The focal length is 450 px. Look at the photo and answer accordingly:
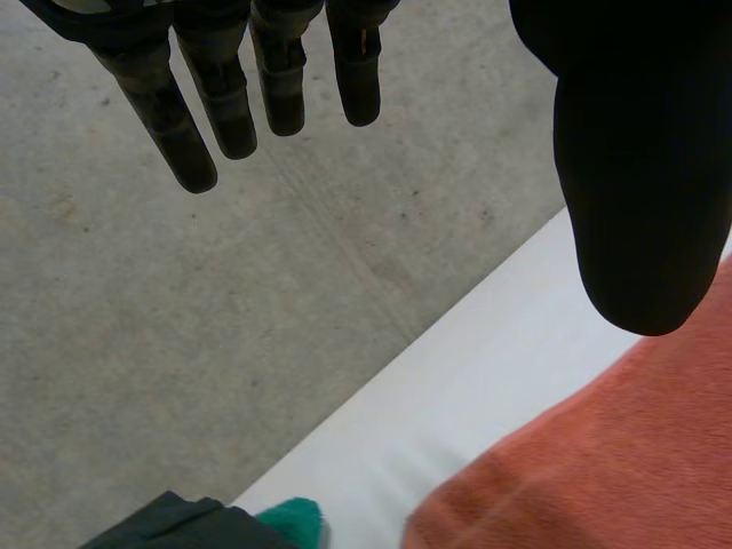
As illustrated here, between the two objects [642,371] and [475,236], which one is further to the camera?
[475,236]

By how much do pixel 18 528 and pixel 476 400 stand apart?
20.77 inches

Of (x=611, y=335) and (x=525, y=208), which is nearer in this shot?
(x=611, y=335)

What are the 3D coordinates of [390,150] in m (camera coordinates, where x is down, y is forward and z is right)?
(-0.187, 0.655, 0.034)

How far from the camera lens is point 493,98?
0.712m

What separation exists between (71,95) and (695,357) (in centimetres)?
67.3

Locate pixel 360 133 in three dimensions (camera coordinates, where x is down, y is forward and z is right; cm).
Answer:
(-20.8, 64.3, -0.9)

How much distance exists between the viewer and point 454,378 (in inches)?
18.09

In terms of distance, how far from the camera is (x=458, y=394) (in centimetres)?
42.7

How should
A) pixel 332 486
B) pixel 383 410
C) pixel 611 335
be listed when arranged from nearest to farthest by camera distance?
pixel 611 335 → pixel 332 486 → pixel 383 410

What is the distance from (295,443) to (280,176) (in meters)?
0.357

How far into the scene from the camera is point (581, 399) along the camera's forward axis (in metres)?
0.308

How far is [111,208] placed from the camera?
1.780 ft

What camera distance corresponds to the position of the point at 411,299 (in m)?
0.655

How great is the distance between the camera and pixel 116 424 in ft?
1.752

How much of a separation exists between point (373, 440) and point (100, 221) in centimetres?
41.2

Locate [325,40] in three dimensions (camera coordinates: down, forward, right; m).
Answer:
(-0.337, 0.633, -0.059)

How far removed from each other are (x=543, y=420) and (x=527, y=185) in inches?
19.62

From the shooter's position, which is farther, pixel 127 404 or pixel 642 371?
pixel 127 404

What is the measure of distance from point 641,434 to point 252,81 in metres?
0.583

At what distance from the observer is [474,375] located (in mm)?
438

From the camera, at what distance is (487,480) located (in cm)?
29.7

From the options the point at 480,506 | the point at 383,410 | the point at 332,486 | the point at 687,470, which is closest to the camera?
the point at 687,470
